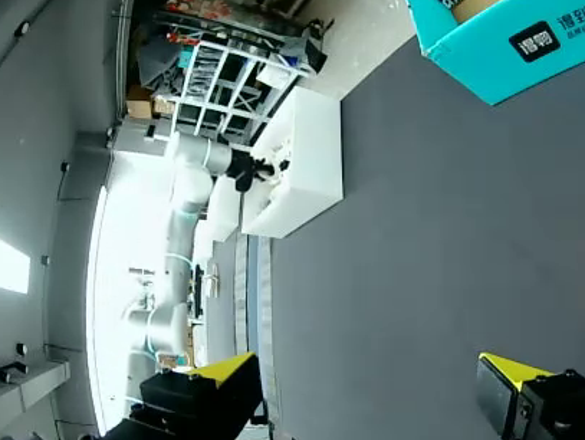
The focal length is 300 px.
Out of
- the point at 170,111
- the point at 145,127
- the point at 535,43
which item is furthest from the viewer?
the point at 145,127

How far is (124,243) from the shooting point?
4.305 meters

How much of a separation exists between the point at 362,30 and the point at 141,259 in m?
4.267

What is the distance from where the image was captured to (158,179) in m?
4.813

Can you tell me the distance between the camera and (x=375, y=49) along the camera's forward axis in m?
2.183

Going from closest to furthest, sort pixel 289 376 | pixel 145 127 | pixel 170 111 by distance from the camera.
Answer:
1. pixel 289 376
2. pixel 170 111
3. pixel 145 127

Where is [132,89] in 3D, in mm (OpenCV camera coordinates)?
(-2675, -2067, 4047)

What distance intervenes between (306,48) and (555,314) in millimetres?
3513

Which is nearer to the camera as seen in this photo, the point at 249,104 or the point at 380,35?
the point at 380,35

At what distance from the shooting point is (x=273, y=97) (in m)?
4.165

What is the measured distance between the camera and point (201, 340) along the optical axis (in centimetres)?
412.9

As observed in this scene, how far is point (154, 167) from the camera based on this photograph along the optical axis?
482.9 centimetres

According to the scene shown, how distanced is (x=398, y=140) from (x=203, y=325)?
13.871 ft

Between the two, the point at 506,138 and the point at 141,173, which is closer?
the point at 506,138

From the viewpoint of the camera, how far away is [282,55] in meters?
3.183

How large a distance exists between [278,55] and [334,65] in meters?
0.821

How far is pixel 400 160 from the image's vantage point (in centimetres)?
54.2

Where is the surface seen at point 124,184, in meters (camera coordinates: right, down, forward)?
(-2.885, -0.637, 4.526)

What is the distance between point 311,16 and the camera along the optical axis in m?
3.936

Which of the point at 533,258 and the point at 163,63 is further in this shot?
the point at 163,63

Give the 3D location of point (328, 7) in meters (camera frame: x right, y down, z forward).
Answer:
(0.279, -2.922, 3.408)

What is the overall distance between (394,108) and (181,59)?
11.260 feet

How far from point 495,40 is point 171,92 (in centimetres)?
428.3
